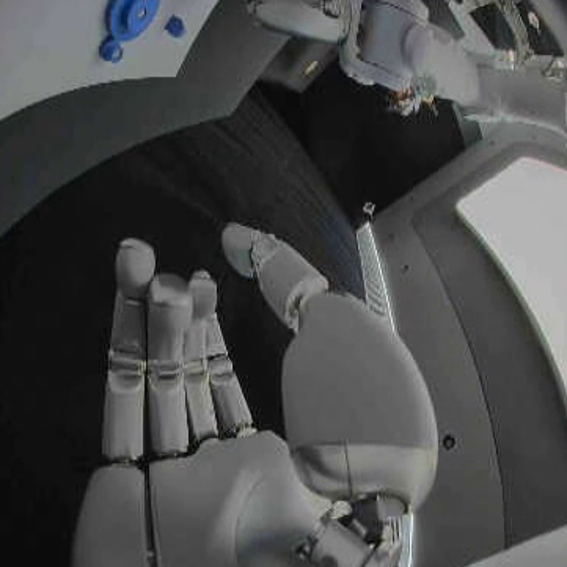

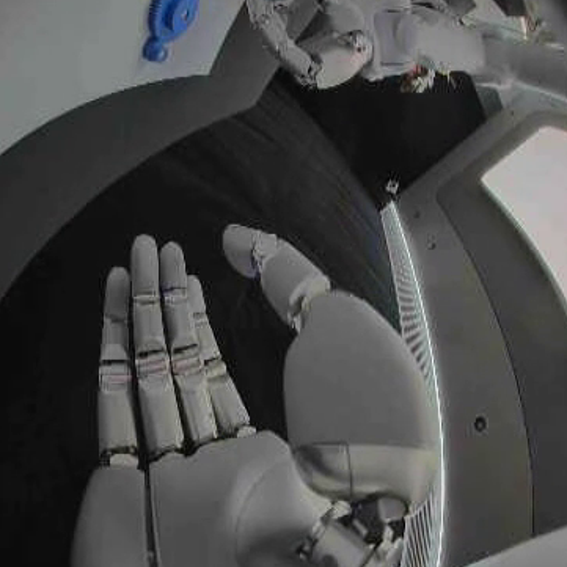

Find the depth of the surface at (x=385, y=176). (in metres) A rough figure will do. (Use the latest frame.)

2.9 m

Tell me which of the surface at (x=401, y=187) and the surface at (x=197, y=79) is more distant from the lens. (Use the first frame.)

the surface at (x=401, y=187)

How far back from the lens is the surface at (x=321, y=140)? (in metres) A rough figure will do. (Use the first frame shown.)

2.7 m

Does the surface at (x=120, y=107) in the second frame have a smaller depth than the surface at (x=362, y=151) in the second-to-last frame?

yes

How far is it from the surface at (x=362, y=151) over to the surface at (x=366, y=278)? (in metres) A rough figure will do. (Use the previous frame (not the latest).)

1.4 m

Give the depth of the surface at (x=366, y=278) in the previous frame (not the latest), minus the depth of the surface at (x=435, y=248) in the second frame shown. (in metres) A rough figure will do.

0.6 m

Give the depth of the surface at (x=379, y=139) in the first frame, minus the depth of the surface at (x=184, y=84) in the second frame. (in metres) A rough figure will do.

2.3 m

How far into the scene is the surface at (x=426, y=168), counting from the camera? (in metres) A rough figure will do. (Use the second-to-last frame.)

2.7 m

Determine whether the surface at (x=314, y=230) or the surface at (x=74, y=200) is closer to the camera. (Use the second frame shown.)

the surface at (x=74, y=200)

